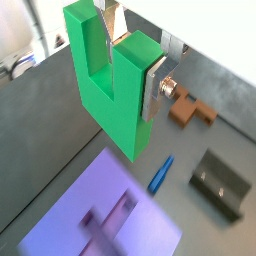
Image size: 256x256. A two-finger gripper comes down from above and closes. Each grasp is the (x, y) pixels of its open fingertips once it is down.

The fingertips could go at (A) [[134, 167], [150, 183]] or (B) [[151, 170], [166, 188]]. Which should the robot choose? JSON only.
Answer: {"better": "B", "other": "finger_hits_object"}

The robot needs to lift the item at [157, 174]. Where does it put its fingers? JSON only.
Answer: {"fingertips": [[155, 168], [168, 181]]}

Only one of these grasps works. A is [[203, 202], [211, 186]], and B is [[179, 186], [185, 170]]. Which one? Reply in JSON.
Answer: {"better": "A", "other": "misses"}

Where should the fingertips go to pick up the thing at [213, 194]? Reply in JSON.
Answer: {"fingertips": [[218, 220], [230, 200]]}

